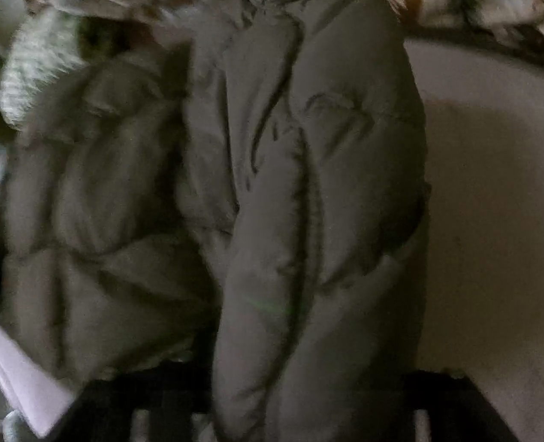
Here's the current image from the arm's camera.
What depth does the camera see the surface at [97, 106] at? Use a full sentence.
The surface at [97, 106] appears at a camera distance of 14.4 cm.
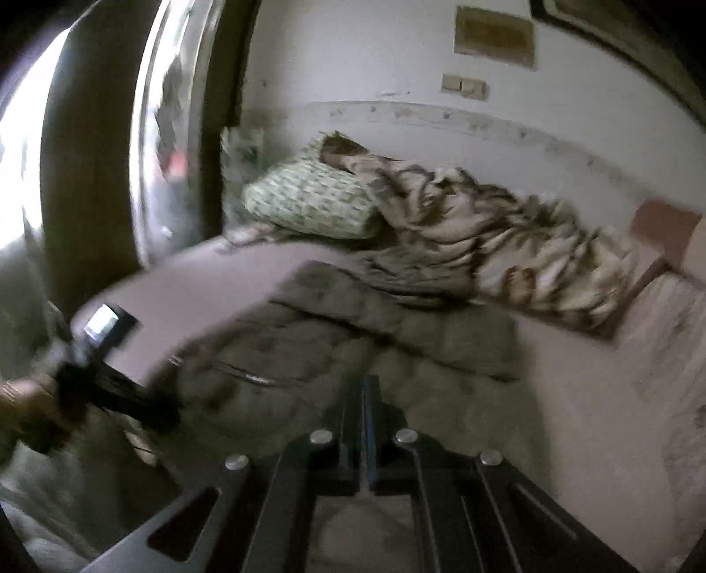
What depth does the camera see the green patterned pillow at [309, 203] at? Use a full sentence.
The green patterned pillow at [309, 203] appears at a camera distance of 77.3 cm.
